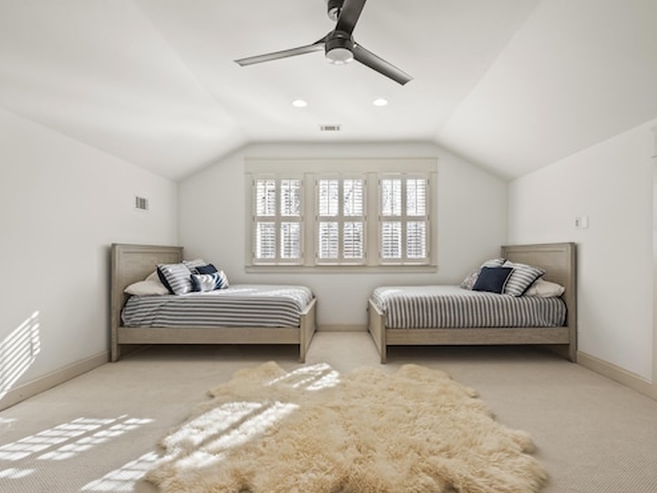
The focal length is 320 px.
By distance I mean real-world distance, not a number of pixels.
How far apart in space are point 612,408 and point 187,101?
427 centimetres

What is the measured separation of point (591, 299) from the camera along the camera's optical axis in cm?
290

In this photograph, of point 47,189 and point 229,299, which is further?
point 229,299

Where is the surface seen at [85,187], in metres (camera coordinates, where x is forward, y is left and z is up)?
(3.09, 2.19, 0.53)

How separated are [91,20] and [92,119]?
0.97m

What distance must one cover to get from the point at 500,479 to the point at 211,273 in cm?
357

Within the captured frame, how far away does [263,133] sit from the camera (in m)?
4.34

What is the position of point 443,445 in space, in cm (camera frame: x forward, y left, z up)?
(158, -59, -102)

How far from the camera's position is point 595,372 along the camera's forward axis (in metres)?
2.76

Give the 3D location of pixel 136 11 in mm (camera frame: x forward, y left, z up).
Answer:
(2216, 1220, 1505)

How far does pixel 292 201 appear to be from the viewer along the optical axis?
15.3ft

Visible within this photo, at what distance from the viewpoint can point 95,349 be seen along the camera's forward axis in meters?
3.16

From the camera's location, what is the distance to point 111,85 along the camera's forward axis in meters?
2.65

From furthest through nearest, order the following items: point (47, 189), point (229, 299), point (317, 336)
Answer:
point (317, 336) → point (229, 299) → point (47, 189)

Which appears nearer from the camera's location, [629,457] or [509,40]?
[629,457]

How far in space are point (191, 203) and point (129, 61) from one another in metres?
2.40

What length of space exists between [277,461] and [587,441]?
1674mm

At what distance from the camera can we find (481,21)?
2212 mm

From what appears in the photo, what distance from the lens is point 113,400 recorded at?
2.37 metres

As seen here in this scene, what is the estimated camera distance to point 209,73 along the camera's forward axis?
9.62ft

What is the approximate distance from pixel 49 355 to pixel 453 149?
4868 mm

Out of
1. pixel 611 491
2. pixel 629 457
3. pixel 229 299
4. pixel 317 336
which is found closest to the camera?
pixel 611 491

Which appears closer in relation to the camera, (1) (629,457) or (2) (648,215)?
(1) (629,457)
